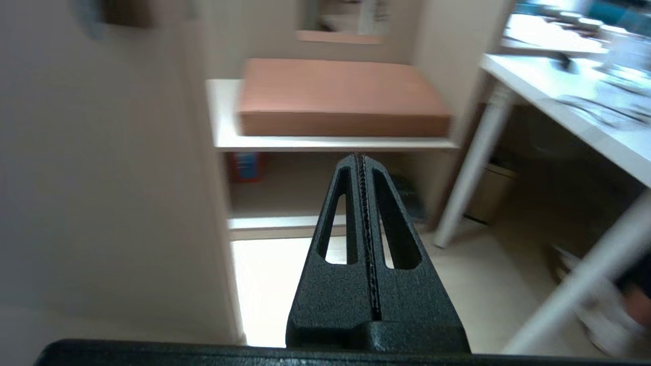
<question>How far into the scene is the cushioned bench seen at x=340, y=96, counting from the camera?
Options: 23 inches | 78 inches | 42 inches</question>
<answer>42 inches</answer>
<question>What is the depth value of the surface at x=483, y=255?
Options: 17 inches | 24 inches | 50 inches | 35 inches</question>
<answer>50 inches</answer>
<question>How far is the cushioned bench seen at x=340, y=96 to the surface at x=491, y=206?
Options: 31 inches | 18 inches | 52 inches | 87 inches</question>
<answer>31 inches</answer>
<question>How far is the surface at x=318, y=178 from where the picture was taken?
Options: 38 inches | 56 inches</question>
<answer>56 inches</answer>
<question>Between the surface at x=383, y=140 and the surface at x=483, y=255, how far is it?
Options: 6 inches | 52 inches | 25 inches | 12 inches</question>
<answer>25 inches</answer>
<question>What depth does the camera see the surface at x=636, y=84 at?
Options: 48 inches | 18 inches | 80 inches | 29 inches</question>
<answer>29 inches</answer>
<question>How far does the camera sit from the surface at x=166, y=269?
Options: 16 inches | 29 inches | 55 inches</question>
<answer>29 inches</answer>
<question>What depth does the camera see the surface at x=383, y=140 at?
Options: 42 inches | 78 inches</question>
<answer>42 inches</answer>
